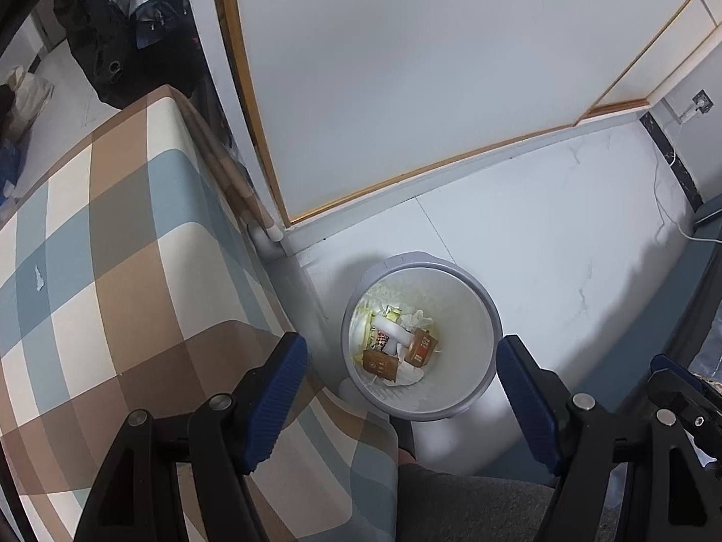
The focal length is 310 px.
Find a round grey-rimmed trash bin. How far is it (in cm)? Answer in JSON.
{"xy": [490, 321], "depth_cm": 38.9}
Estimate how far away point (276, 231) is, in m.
0.415
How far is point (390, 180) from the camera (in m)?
0.527
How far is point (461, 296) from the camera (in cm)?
42.7
